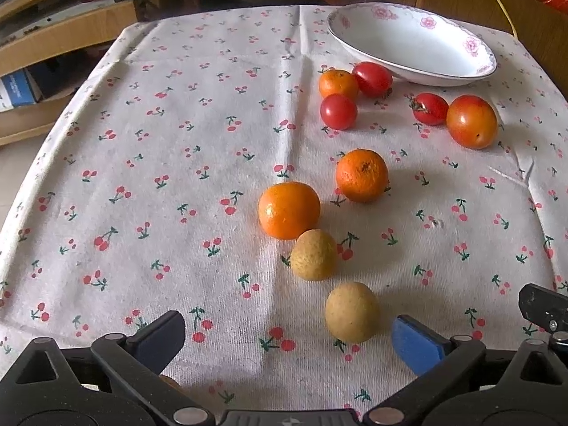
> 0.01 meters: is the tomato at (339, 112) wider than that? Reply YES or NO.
YES
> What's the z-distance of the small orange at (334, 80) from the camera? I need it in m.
approx. 0.241 meters
